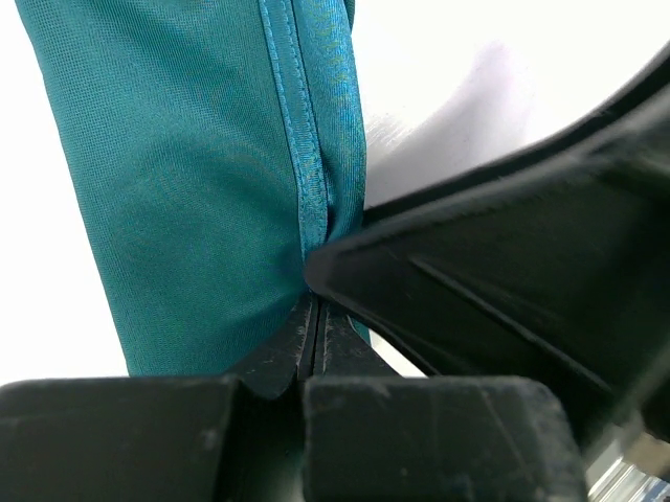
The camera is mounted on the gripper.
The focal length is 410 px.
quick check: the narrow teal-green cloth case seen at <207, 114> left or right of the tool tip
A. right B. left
B. left
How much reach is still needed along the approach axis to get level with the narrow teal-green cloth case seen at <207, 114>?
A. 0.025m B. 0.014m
A. 0.025m
